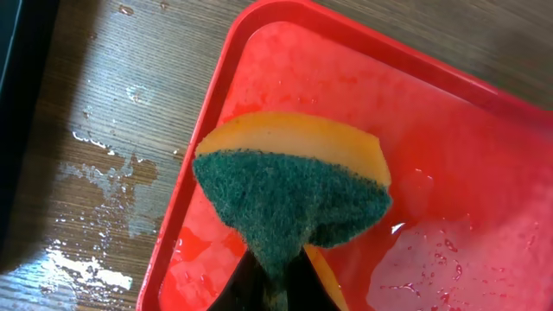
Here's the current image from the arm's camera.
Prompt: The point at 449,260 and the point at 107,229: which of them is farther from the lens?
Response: the point at 449,260

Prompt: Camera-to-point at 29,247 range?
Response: 0.209 m

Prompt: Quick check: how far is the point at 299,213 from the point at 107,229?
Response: 0.204 m

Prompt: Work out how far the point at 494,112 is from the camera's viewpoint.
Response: 0.257 m

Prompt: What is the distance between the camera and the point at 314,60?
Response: 0.227 m

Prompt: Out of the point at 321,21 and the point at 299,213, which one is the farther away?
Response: the point at 321,21

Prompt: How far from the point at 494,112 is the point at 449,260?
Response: 0.145 m

